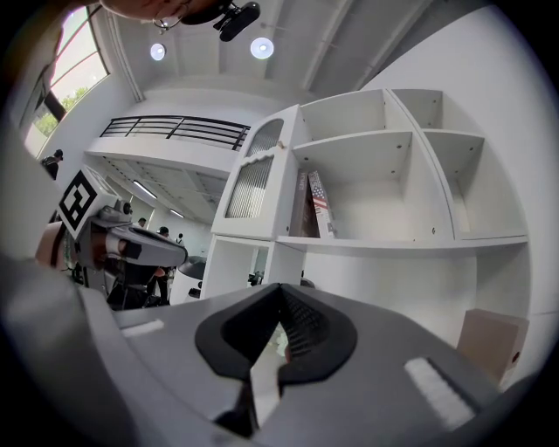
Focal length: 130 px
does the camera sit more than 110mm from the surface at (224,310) No.
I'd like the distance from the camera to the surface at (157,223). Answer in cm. 522.4
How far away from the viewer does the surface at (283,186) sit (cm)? 37.9
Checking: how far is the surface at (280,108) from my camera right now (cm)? 276.4
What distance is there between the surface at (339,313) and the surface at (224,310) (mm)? 56
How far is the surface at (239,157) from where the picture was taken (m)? 0.574
